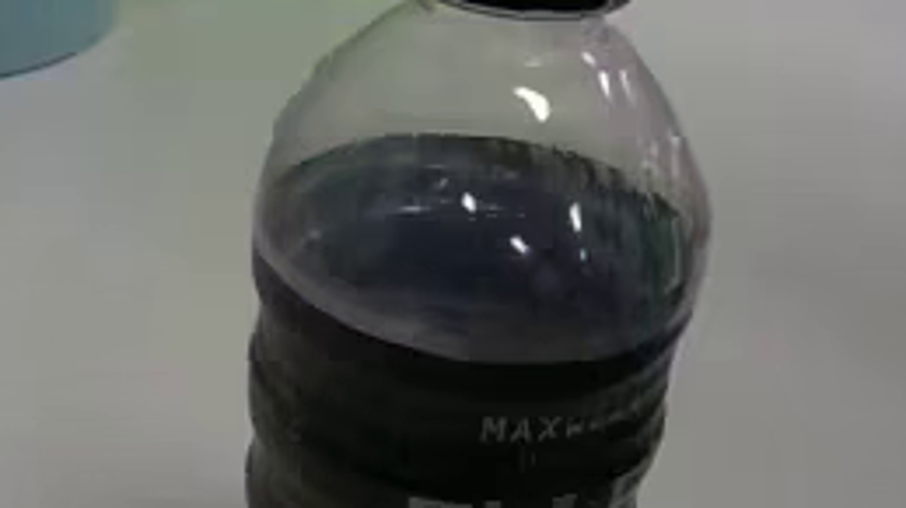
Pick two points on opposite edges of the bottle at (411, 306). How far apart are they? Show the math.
Physical size ≈ 6.2 cm
Edge pixels: (257, 268), (668, 370)
Apparent size = sqrt((668 - 257)^2 + (370 - 268)^2) = 423 px
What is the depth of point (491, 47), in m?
0.180
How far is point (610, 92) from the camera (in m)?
0.184
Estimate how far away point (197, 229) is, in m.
0.438
